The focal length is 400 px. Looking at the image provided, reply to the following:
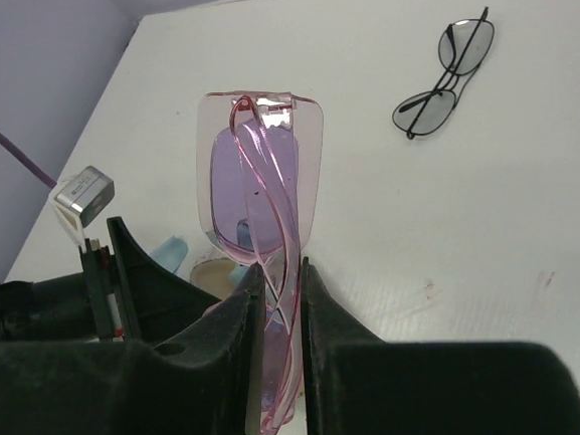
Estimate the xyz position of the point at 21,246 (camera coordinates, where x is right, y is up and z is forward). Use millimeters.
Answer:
(-466, -51, 691)

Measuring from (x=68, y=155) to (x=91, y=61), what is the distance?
17.9 centimetres

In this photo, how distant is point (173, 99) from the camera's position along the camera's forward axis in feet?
1.94

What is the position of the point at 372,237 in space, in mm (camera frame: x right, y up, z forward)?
(75, -18, 357)

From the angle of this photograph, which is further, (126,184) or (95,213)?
(126,184)

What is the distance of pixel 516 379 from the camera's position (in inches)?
1.23

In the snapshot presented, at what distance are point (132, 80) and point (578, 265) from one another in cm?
67.2

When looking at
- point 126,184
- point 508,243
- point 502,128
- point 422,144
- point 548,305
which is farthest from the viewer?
point 126,184

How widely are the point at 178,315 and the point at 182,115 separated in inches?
13.78

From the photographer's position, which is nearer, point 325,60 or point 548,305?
point 548,305

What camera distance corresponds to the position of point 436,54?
39.6cm

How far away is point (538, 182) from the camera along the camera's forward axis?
306mm

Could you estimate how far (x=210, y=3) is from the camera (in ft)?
2.13

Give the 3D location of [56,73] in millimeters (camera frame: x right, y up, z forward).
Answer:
(-405, 250, 694)

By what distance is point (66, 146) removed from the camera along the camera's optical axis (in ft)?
2.38

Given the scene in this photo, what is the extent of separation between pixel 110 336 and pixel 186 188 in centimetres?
25.0

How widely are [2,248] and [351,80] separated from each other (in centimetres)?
63.1

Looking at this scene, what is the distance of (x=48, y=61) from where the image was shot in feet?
2.24

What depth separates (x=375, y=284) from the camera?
1.113 ft

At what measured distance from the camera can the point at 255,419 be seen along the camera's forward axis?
97 millimetres

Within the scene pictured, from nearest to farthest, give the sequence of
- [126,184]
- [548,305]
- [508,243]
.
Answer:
1. [548,305]
2. [508,243]
3. [126,184]

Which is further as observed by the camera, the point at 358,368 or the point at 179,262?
the point at 179,262

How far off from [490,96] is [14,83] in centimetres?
70.2
